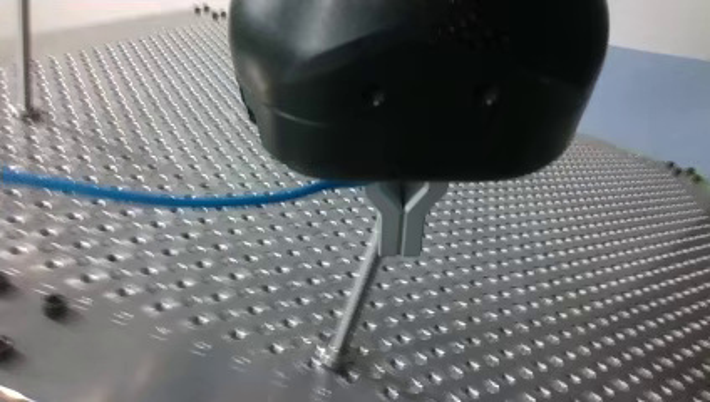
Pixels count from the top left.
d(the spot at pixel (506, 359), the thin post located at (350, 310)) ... 4.3in.
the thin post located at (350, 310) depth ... 9.4in.
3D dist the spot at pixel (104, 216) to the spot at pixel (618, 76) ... 44.7in.
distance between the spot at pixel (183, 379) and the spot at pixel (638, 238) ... 17.4in.
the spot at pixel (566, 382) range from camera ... 11.3in.
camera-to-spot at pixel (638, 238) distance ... 19.4in.
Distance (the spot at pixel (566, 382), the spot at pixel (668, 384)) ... 3.0in.
